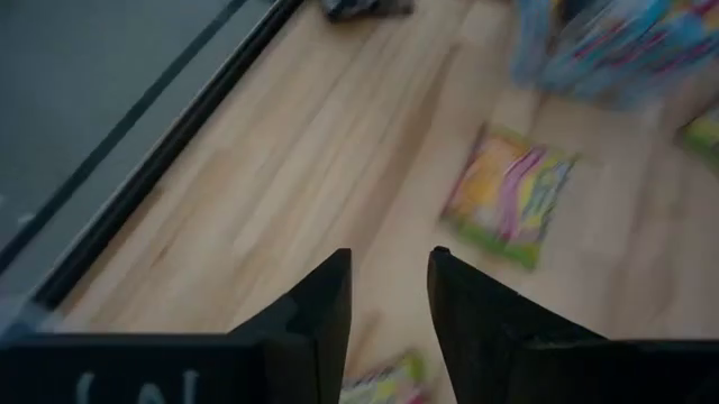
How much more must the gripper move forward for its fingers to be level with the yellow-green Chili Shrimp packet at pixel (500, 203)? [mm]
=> 255 mm
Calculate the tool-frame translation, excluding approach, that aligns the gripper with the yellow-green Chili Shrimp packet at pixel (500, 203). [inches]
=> right: 5.2 in / down: 2.8 in
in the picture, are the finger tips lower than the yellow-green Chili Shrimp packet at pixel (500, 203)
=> yes
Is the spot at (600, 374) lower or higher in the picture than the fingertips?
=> lower
